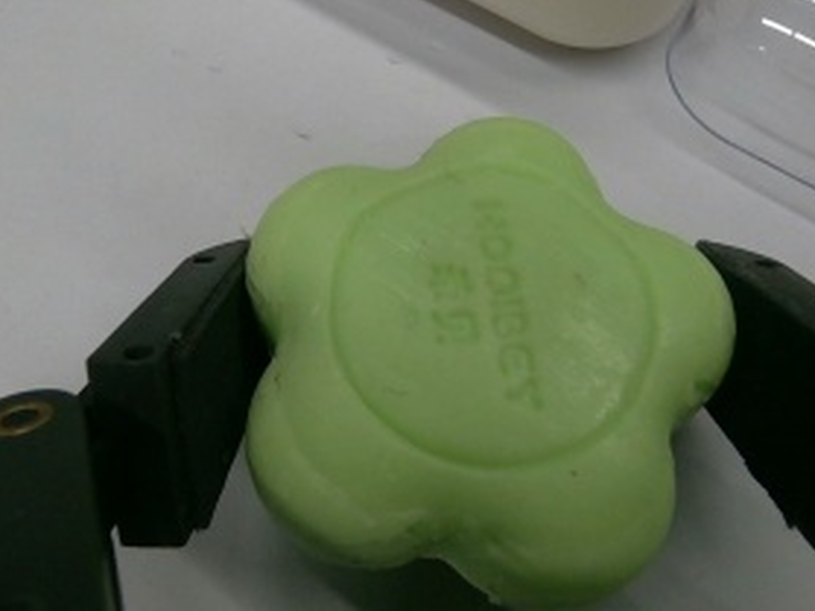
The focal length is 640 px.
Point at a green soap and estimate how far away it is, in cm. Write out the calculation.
Position in the image: (500, 325)
Opposite edges: (251, 294), (692, 408)
Size in pixels = √((692 − 251)² + (408 − 294)²) = 455 px
Physical size ≈ 5.2 cm
Distance = focal length × physical size ÷ size in pixels = 640 × 5.2 ÷ 455 = 7.3 cm
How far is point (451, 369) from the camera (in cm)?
6.5
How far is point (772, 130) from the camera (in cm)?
13.4
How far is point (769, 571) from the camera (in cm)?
9.6
